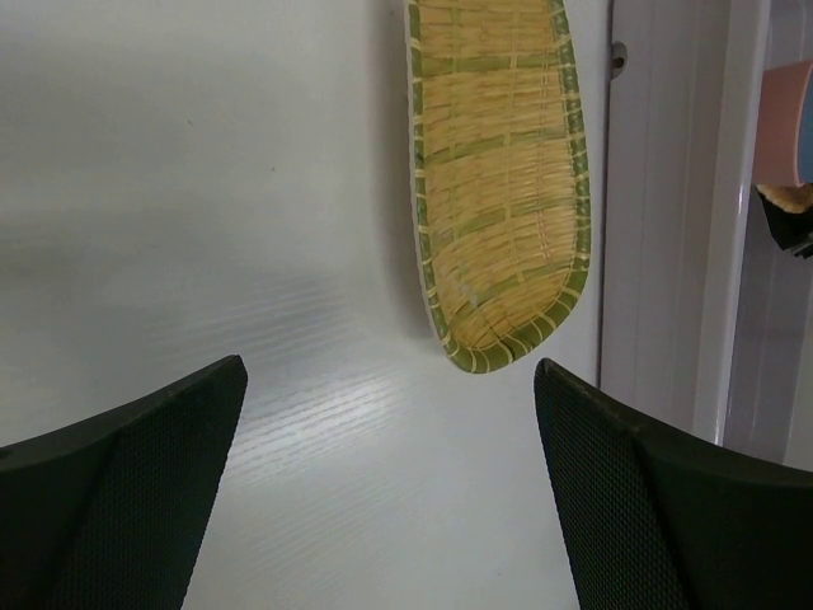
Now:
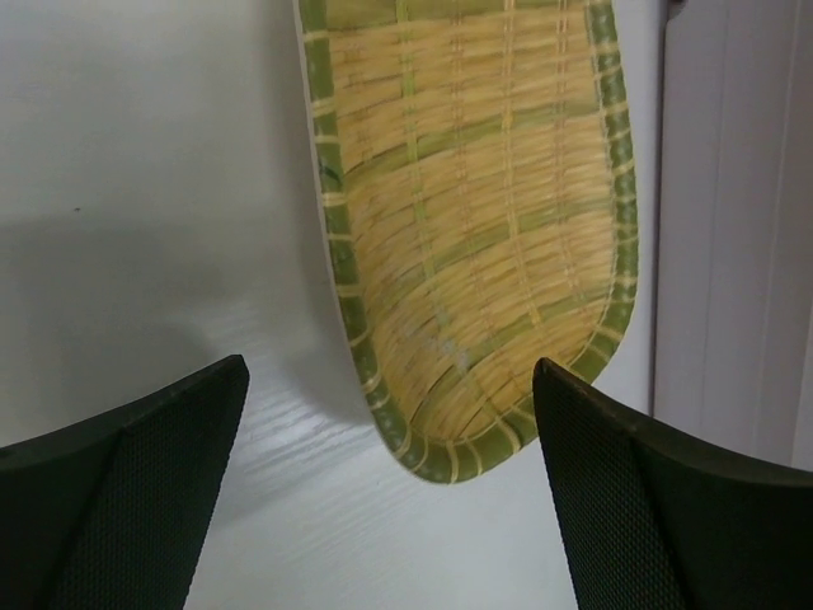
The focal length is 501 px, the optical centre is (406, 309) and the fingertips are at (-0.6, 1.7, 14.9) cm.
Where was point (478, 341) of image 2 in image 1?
[483, 288]
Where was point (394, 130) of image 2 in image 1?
[444, 138]
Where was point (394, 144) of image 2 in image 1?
[443, 147]
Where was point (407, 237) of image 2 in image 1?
[445, 209]
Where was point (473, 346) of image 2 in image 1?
[480, 291]
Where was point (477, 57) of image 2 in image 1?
[492, 97]
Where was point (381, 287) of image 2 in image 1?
[432, 237]
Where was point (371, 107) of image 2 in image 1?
[434, 122]
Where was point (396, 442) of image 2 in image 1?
[441, 332]
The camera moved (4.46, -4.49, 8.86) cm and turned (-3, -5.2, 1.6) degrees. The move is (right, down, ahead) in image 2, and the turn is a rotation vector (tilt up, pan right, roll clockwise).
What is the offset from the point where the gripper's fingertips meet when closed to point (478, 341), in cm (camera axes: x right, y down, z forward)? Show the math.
Match in image 1: (483, 288)
Lens distortion: small
Corrected for the turn = (483, 288) rotated by (3, 5.2, -1.6) degrees = (530, 258)
Parallax in y = 258 − 341 = -83 px
Pixels from centre = 258 − 309 = -51 px
Depth = (focal length × move down − pixels from centre × move ahead) ÷ parallax = (501 × (-4.49) − (-51) × 8.86) ÷ (-83) = (-2249.49 − (-451.86)) ÷ (-83) = -1797.63 ÷ (-83) = 21.7 cm
Right of the camera = (x − centre x) × depth ÷ focal length = (478 − 406) × 21.7 ÷ 501 = 3.1 cm
Down from the camera = (y − centre y) × depth ÷ focal length = (341 − 309) × 21.7 ÷ 501 = 1.4 cm
From the fingertips = (right, down, depth) − fingertips = (3.1, 1.4, 21.7) − (-0.6, 1.7, 14.9) = (3.7, -0.3, 6.8) cm
Between the fingers? no
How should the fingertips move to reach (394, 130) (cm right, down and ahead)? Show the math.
Match in image 1: (444, 138)
Lens distortion: small
Corrected for the turn = (444, 138) rotated by (3, 5.2, -1.6) degrees = (486, 104)
Parallax in x = 486 − 394 = 92 px
Pixels from centre = 486 − 406 = 80 px
Depth = (focal length × move right − pixels from centre × move ahead) ÷ parallax = (501 × 4.46 − 80 × 8.86) ÷ 92 = (2234.46 − 708.8) ÷ 92 = 1525.66 ÷ 92 = 16.6 cm
Right of the camera = (x − centre x) × depth ÷ focal length = (394 − 406) × 16.6 ÷ 501 = -0.4 cm
Down from the camera = (y − centre y) × depth ÷ focal length = (130 − 309) × 16.6 ÷ 501 = -5.9 cm
From the fingertips = (right, down, depth) − fingertips = (-0.4, -5.9, 16.6) − (-0.6, 1.7, 14.9) = (0.2, -7.6, 1.7) cm
Between the fingers? no
